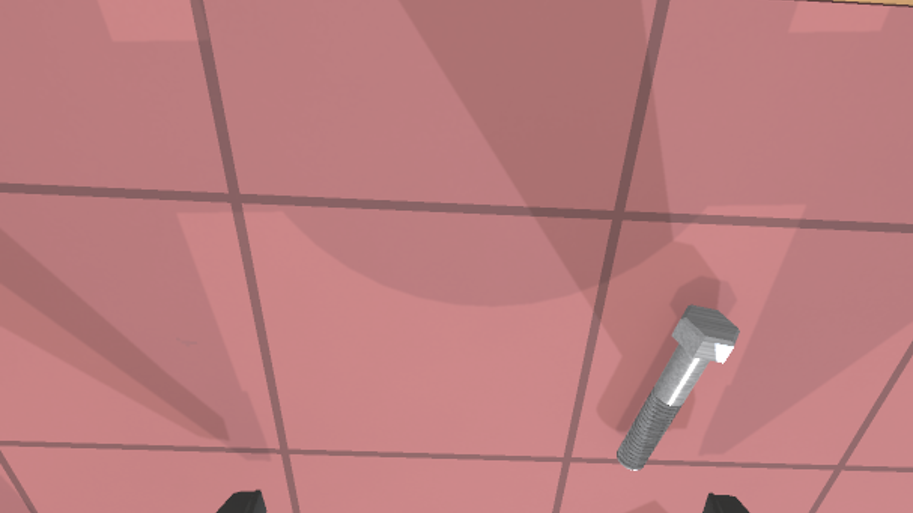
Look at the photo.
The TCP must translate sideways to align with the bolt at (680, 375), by 0.034 meters right.
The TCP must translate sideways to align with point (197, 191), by 0.043 meters left.
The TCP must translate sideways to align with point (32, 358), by 0.081 meters left.
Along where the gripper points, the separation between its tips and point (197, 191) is 0.006 meters.
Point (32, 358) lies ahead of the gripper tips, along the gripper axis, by 0.006 meters.
